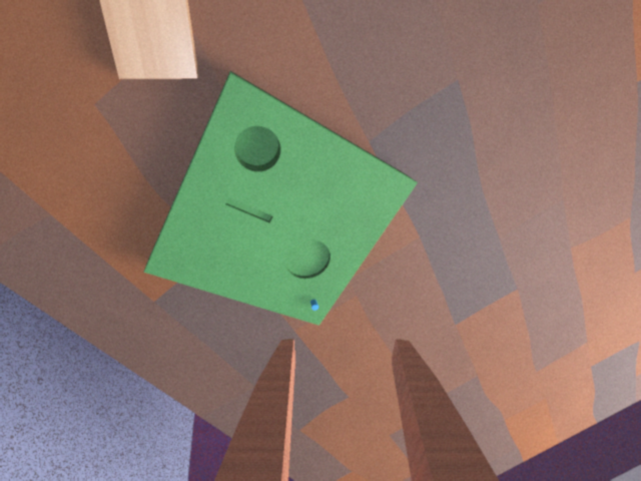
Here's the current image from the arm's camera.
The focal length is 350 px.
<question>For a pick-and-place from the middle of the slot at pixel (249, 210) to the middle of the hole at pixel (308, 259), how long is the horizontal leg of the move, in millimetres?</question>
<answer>Roughly 48 millimetres</answer>
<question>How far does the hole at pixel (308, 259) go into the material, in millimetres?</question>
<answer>Roughly 4 millimetres</answer>
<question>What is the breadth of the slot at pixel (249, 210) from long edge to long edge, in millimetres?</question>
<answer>Roughly 5 millimetres</answer>
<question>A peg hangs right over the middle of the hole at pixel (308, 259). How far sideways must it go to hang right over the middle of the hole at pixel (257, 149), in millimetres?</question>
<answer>Roughly 73 millimetres</answer>
